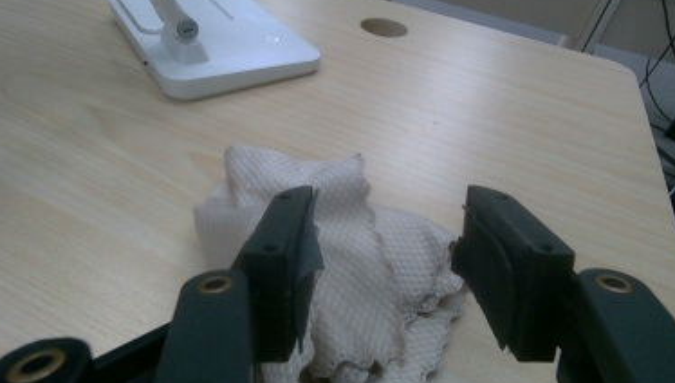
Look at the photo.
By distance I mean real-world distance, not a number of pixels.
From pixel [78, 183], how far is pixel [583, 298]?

22.7 centimeters

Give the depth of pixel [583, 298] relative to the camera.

6.2 centimeters

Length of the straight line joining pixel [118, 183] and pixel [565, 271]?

21.0 centimeters

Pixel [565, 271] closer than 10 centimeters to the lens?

Yes

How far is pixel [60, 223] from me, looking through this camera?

18.8 centimeters

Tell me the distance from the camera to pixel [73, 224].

18.8 centimeters

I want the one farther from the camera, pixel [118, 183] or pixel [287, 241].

Pixel [118, 183]

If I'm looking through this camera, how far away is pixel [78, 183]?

20.7 centimeters

